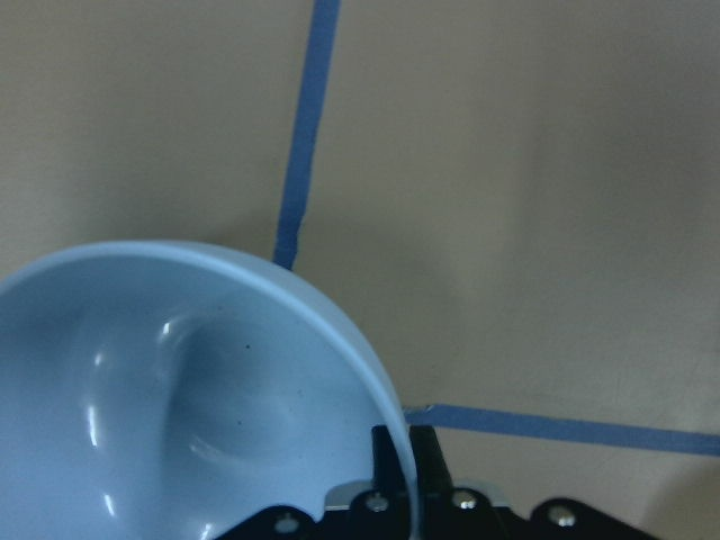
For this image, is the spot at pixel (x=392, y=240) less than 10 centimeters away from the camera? no
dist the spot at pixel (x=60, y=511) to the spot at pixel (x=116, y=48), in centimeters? Best guess: 16.1 centimeters.
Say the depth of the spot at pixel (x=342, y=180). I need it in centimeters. I'd estimate 20.8 centimeters.
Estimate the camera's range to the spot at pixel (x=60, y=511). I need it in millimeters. Close to 159 millimeters.
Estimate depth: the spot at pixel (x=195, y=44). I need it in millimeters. Around 197 millimeters.
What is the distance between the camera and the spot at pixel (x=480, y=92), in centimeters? It's 21.1 centimeters away.
